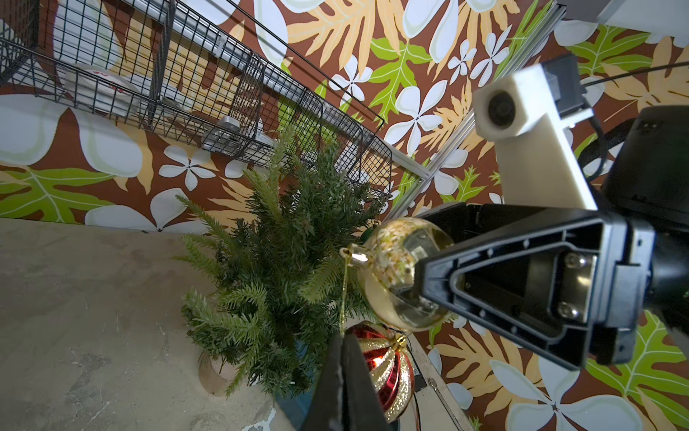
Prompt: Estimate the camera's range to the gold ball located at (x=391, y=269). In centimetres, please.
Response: Its depth is about 13.1 centimetres.

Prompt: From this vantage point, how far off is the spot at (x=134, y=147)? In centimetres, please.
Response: Looks like 42.0 centimetres.

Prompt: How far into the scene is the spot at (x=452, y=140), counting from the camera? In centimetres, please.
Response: Estimated at 84.6 centimetres.

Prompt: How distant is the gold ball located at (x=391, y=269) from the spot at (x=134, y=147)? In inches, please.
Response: approx 19.9 inches

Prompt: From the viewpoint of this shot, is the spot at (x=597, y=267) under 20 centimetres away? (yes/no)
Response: Yes

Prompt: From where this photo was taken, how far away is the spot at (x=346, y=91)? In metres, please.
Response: Roughly 0.499 metres.

